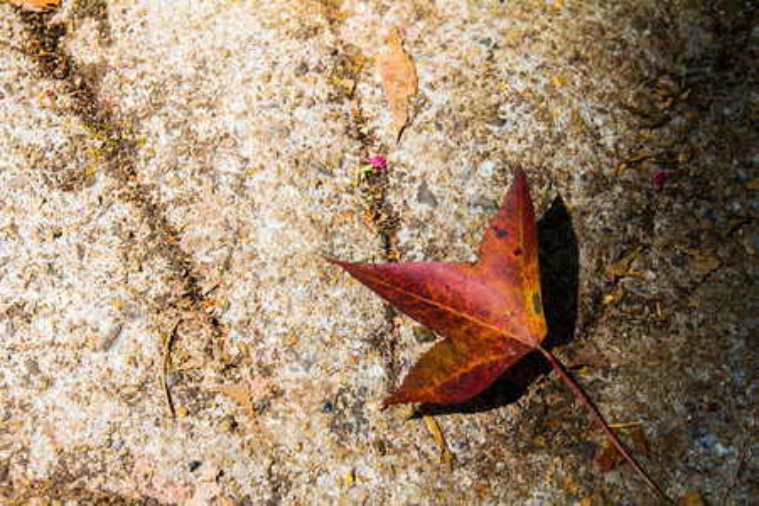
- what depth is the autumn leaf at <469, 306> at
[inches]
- 7.4in
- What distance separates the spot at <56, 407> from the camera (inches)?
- 8.2in
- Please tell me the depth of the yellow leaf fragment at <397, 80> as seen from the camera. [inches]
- 8.9in
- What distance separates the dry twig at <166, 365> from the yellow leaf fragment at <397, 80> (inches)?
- 4.4in
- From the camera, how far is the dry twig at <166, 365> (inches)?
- 8.2in
